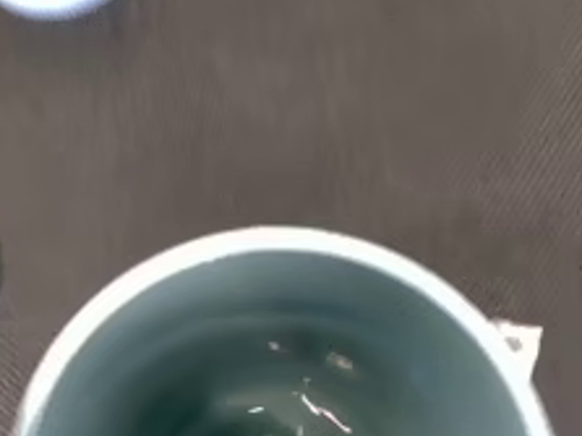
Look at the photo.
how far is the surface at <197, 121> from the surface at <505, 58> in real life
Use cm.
8.8 cm
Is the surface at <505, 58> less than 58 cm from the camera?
yes
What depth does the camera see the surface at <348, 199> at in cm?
22.8 cm
